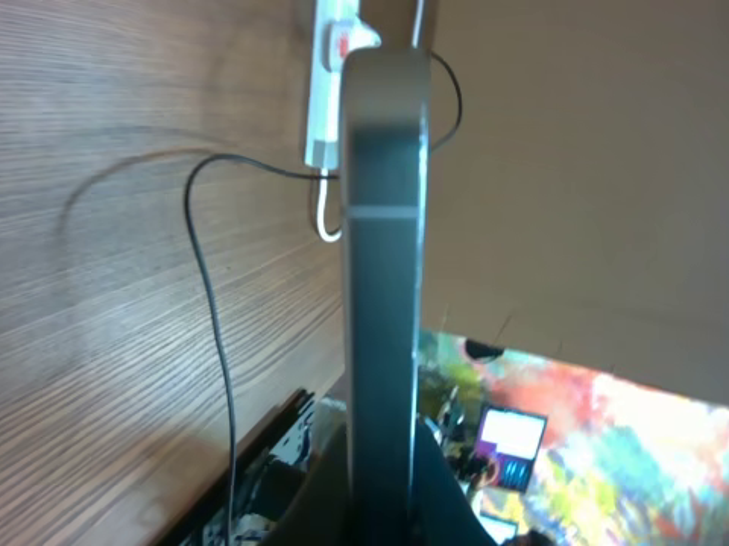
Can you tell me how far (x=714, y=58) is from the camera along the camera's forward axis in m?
0.711

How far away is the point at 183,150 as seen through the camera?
36.9 centimetres

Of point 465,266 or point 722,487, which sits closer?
point 465,266

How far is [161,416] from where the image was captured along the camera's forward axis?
423 mm

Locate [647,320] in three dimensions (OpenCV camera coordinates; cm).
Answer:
(50.8, 8.6, 85.7)

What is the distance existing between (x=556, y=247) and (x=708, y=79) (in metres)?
0.341

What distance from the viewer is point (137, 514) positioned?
16.69 inches

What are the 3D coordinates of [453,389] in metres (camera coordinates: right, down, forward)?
(0.468, 0.609, 2.564)

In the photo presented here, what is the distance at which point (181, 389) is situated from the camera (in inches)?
17.23

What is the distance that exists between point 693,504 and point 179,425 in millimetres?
2862

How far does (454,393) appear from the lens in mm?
2535

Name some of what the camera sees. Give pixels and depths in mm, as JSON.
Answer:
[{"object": "phone", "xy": [383, 273], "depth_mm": 55}]

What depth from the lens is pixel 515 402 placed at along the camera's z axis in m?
2.541

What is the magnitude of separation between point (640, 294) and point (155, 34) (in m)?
0.838

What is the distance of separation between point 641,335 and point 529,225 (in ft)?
0.944

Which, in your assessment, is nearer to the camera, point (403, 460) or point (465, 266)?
point (403, 460)

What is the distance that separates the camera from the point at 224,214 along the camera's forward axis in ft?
1.420

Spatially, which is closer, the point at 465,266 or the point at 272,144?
the point at 272,144
